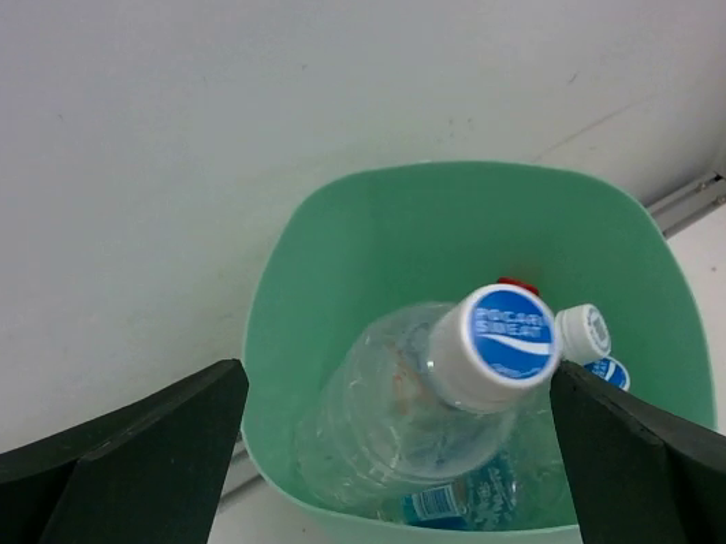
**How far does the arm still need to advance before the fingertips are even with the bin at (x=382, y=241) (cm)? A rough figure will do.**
18 centimeters

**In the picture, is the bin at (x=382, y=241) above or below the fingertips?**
above

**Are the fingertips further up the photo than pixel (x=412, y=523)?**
yes

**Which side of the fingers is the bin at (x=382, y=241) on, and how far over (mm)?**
left 15 millimeters

